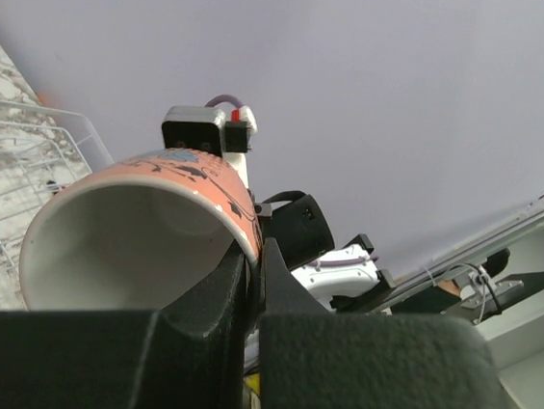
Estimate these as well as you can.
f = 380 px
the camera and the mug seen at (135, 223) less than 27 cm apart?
Yes.

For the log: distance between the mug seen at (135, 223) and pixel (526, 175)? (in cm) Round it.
Estimated: 84 cm.

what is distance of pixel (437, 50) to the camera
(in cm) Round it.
It's 71 cm away.

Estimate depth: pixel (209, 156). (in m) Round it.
Looks like 0.17 m.

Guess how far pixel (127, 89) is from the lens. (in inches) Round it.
Pixel (127, 89) sits about 30 in away.

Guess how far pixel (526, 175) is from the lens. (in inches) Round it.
30 in from the camera.

